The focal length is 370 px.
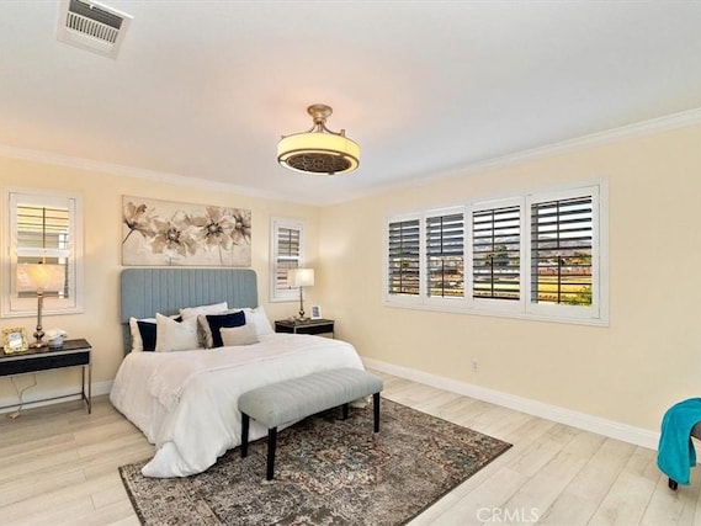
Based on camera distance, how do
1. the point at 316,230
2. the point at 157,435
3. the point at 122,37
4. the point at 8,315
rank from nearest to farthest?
1. the point at 122,37
2. the point at 157,435
3. the point at 8,315
4. the point at 316,230

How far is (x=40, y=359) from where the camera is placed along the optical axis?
323 centimetres

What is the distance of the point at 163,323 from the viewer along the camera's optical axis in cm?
369

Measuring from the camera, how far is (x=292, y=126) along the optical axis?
2.94 meters

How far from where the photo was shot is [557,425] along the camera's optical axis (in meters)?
3.26

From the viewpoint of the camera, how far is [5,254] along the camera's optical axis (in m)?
3.48

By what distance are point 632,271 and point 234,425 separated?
3336mm

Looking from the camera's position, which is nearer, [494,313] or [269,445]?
[269,445]

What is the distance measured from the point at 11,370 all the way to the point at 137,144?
7.20 ft

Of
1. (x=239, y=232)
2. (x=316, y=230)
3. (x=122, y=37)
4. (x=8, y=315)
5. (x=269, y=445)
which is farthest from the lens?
(x=316, y=230)

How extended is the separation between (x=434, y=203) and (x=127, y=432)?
12.6ft

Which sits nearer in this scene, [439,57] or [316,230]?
[439,57]

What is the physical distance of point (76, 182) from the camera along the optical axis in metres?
3.86

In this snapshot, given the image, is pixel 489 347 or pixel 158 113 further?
pixel 489 347

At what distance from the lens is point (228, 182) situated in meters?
4.82

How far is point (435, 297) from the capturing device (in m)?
4.44

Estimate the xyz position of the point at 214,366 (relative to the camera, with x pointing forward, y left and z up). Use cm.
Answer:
(288, 106, -81)

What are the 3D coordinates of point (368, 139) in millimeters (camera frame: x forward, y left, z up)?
(3212, -161, 1074)

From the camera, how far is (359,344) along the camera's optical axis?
5.37 m

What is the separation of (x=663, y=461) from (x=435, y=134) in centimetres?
275

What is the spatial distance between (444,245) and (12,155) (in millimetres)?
4478

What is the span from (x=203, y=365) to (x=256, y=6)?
2.44 metres

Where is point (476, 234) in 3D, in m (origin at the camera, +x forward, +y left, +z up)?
(4.04, -1.38, 0.31)
